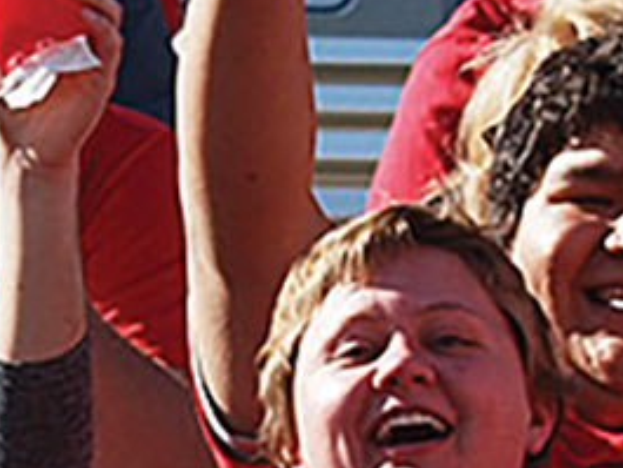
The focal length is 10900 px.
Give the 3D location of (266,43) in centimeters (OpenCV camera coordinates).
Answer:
(-5, -19, 1109)

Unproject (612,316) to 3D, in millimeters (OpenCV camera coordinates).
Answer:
(296, 81, 10794)

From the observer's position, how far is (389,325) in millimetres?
9974

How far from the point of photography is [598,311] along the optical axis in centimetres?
1081

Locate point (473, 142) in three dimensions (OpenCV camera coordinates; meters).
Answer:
(0.17, -0.10, 11.44)

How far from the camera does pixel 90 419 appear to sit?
10067 mm

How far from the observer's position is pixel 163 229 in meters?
12.0

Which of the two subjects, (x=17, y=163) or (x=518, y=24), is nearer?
(x=17, y=163)

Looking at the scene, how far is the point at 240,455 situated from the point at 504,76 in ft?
2.85

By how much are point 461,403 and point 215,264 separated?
102 centimetres

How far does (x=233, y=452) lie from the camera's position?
35.5 feet

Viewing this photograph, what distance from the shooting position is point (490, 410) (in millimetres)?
9964

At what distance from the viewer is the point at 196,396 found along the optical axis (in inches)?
449

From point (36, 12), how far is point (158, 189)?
2.60 m

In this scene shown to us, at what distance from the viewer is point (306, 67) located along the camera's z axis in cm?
1123

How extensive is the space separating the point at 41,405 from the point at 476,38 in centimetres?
313

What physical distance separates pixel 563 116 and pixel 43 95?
1.32 metres

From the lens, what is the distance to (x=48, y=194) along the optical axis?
9.89 m

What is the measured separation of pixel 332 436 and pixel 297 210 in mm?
1061
